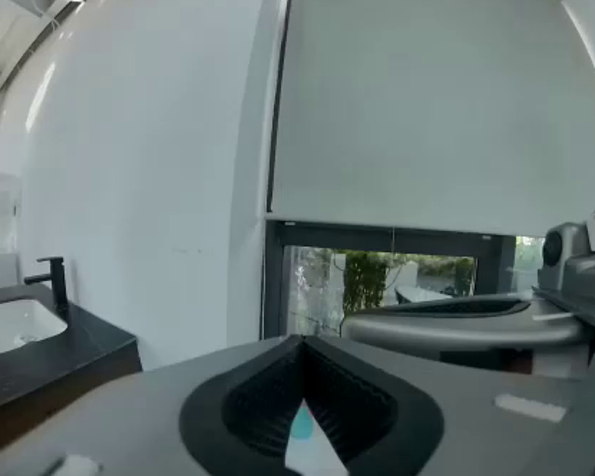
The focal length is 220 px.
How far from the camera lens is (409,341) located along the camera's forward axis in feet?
0.256

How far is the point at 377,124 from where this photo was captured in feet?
1.786

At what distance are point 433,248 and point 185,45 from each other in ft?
3.152

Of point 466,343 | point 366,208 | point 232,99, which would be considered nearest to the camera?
point 466,343

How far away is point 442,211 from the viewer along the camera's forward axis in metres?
0.529

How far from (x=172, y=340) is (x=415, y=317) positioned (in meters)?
0.584

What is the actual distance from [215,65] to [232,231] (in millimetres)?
421

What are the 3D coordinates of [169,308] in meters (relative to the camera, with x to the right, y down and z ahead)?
(-0.313, 0.176, 0.475)

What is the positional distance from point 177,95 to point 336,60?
1.562 ft

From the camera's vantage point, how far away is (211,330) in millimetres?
454

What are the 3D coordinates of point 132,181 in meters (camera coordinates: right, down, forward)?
(-0.442, -0.150, 0.487)

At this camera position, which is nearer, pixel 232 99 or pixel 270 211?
pixel 232 99

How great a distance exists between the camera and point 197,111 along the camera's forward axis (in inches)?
17.42

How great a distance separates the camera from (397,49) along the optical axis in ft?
1.683

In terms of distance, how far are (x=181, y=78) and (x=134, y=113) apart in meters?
0.183

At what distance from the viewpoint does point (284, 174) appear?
59.6 centimetres

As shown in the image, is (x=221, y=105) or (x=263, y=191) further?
(x=263, y=191)

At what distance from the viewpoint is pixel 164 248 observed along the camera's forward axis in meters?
0.470

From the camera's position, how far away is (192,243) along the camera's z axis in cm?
45.3

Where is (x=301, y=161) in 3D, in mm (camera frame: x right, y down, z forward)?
(12, -216, 586)

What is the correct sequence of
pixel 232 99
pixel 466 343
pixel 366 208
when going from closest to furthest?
1. pixel 466 343
2. pixel 232 99
3. pixel 366 208

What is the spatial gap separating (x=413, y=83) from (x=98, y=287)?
1.159 m
